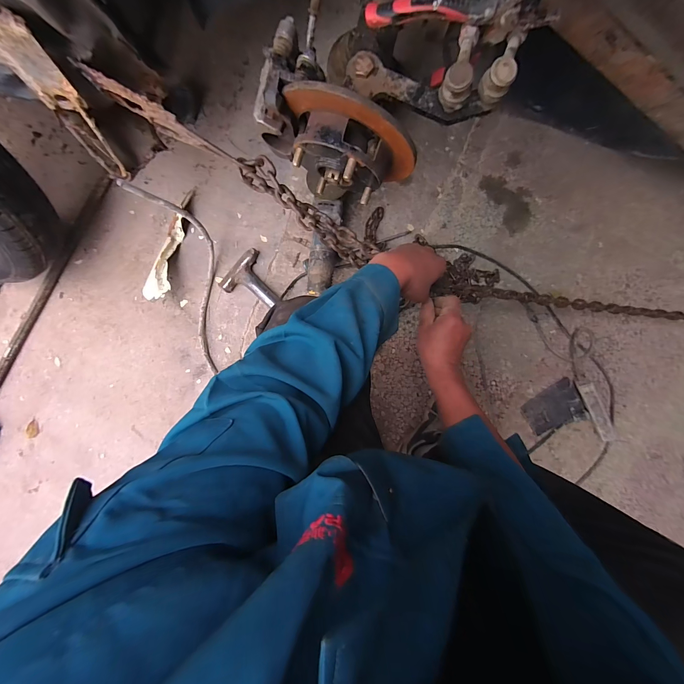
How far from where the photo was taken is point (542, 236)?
707 mm

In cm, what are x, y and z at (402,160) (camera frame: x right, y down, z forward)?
(8.2, -24.7, 40.7)

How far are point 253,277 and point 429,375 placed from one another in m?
0.46

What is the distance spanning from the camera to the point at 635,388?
77.9 centimetres

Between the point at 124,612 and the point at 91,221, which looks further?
the point at 91,221

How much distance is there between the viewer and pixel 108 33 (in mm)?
399

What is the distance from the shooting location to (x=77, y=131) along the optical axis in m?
0.47

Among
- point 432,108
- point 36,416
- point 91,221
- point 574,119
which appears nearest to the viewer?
point 432,108

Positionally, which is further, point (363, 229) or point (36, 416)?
point (36, 416)

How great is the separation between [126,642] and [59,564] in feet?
0.18

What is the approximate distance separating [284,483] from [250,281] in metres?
0.55

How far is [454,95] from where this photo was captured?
1.121ft

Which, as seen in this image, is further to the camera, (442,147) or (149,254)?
(149,254)

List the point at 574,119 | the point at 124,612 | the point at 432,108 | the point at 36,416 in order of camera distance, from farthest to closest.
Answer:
the point at 36,416 > the point at 574,119 > the point at 432,108 > the point at 124,612

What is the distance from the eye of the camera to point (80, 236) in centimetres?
77.8

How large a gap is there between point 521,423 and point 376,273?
65.5 centimetres

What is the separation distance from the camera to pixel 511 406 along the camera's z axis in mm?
779

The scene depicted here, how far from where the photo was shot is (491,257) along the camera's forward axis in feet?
2.36

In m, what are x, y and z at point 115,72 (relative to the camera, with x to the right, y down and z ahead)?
(-0.329, -0.391, 0.434)

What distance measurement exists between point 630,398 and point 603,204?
0.50m

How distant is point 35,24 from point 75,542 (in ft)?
1.87

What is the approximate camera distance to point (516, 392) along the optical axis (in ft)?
2.53

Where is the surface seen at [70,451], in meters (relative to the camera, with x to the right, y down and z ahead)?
(-0.777, 0.314, 0.854)
